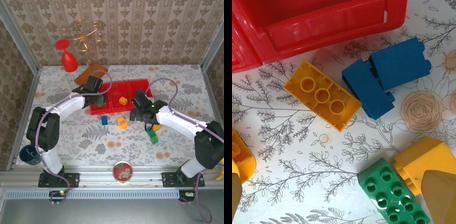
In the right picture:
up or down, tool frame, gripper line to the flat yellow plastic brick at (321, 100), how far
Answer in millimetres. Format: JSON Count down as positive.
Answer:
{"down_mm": -13}
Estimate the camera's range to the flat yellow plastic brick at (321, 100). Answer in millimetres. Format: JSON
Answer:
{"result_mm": 161}
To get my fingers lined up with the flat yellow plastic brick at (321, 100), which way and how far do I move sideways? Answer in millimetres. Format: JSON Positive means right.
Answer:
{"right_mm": -8}
